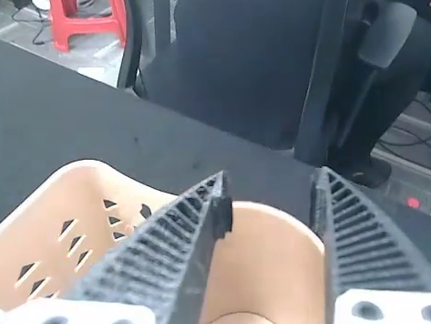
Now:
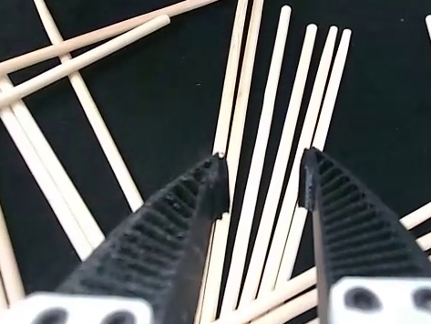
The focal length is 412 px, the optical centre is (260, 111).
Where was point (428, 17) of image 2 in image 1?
out of view
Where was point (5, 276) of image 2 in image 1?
out of view
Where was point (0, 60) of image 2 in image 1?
out of view
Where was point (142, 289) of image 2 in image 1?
on the gripper
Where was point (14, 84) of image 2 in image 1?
out of view
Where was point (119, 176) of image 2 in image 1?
out of view
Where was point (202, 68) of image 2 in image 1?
out of view
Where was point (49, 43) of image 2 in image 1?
out of view
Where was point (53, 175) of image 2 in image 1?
out of view
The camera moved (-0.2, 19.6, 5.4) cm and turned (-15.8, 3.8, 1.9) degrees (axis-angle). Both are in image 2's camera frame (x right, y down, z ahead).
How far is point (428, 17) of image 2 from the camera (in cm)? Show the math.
Match in image 1: out of view, so can't triangulate
Estimated depth ≈ 24.8 cm
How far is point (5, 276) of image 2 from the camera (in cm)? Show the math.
Match in image 1: out of view, so can't triangulate
Estimated depth ≈ 16.4 cm
